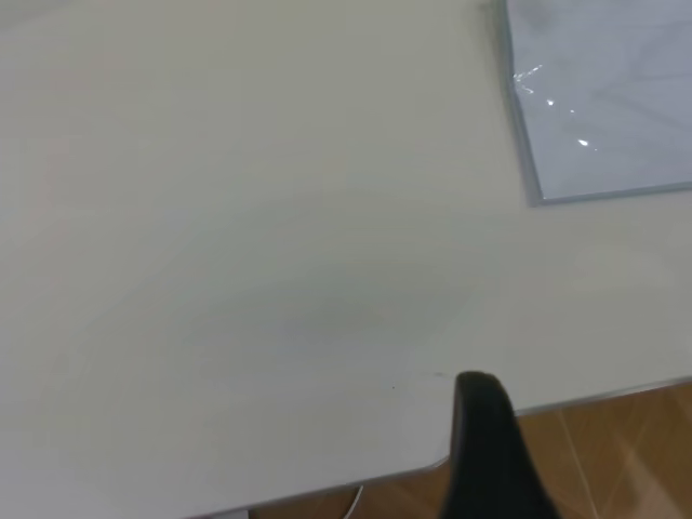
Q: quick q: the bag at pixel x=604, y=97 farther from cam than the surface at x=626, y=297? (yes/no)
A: Yes
